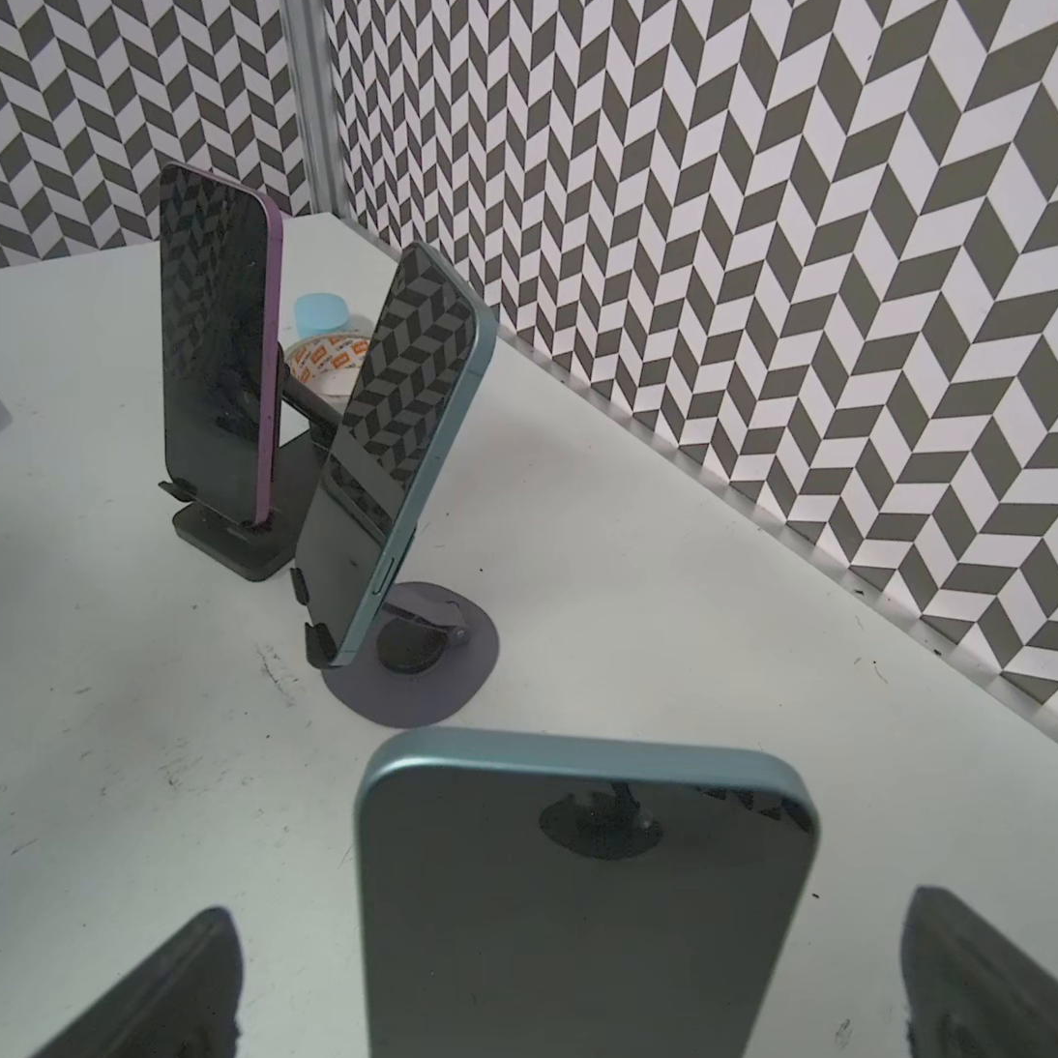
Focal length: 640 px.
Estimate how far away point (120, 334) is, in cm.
52.9
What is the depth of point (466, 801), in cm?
9.0
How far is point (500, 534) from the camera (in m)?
0.399
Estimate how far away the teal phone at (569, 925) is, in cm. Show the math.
Physical size: about 6.7 cm
Opposite edges: (362, 925), (789, 925)
Size in pixels = 789 - 362 = 427 px
Distance from the camera = focal length * physical size / size in pixels = 640 * 6.7 / 427 = 10.0 cm
